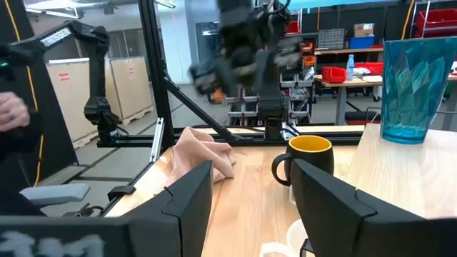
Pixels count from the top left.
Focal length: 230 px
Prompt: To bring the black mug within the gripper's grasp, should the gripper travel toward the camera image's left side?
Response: no

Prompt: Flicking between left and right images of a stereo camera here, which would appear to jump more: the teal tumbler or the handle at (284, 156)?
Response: the teal tumbler

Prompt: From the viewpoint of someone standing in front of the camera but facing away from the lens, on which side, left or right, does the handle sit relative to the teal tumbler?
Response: left

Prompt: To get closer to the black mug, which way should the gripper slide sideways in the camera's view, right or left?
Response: right

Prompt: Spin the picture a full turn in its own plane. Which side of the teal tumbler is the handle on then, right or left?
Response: left

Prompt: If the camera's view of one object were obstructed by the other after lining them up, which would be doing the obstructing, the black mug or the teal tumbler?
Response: the teal tumbler

